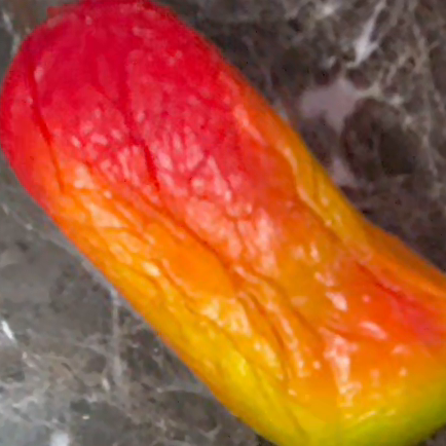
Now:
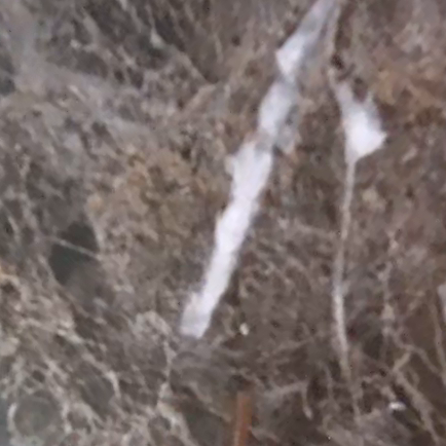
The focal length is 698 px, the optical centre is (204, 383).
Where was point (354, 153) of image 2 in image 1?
out of view
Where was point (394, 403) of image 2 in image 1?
out of view
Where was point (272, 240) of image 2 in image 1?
out of view
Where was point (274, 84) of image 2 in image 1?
out of view
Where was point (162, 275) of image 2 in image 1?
out of view
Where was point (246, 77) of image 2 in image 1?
out of view
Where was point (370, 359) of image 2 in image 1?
out of view
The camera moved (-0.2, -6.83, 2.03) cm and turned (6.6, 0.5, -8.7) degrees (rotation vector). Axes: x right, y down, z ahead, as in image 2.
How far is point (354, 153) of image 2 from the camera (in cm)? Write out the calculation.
Match in image 1: out of view, so can't triangulate
Estimated depth ≈ 11.2 cm
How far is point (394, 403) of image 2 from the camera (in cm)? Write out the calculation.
Match in image 1: out of view, so can't triangulate
Estimated depth ≈ 11.0 cm
